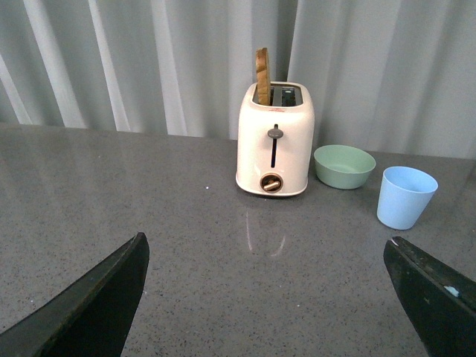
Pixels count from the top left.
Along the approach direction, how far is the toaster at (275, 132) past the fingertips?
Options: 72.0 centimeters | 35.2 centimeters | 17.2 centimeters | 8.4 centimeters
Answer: 35.2 centimeters
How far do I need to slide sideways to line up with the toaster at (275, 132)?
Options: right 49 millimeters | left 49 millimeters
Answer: right 49 millimeters
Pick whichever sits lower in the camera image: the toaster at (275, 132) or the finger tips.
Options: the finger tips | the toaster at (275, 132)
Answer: the finger tips
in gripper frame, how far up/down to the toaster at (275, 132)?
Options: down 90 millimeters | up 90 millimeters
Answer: down 90 millimeters
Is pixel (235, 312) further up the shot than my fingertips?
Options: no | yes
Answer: no
